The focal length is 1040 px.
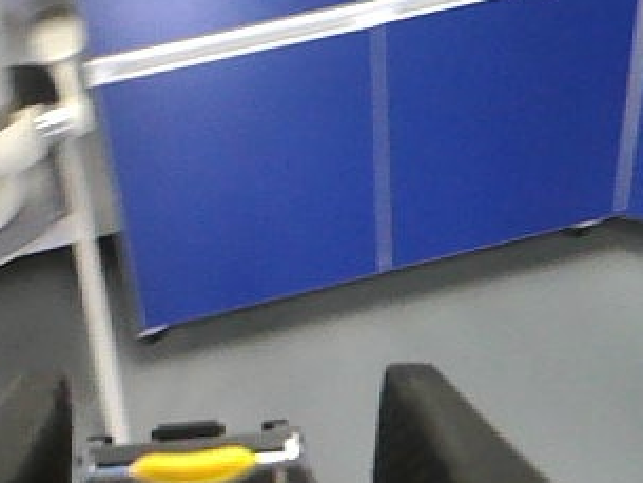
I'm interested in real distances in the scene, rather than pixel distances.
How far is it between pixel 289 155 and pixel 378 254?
247 mm

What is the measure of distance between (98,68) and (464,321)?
2.275ft

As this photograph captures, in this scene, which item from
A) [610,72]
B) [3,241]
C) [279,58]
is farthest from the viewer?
[610,72]

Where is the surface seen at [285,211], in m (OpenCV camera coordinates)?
(-0.052, -0.043, 1.520)

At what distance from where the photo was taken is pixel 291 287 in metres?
1.606

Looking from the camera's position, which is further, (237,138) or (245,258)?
(245,258)

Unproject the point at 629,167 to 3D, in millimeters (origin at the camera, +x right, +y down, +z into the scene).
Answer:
(473, -116, 1664)

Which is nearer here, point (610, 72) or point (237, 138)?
point (237, 138)

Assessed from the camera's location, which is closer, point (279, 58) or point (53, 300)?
point (279, 58)

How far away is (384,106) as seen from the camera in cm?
146.2

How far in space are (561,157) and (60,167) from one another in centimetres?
76.2

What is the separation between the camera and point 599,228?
178.7cm

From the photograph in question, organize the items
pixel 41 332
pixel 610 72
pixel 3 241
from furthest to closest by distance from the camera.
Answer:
pixel 41 332 > pixel 610 72 > pixel 3 241

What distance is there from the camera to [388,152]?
1.513 m

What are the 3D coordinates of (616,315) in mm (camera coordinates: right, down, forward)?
(439, 108, 1626)

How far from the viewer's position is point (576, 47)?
4.926ft

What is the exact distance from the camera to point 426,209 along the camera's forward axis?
159.6 cm

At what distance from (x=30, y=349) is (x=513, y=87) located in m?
0.849

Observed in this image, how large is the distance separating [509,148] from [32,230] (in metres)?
0.714

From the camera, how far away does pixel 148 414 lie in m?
1.532

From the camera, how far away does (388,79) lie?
1438mm

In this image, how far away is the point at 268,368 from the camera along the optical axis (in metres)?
1.585

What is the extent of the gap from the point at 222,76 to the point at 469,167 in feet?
1.386
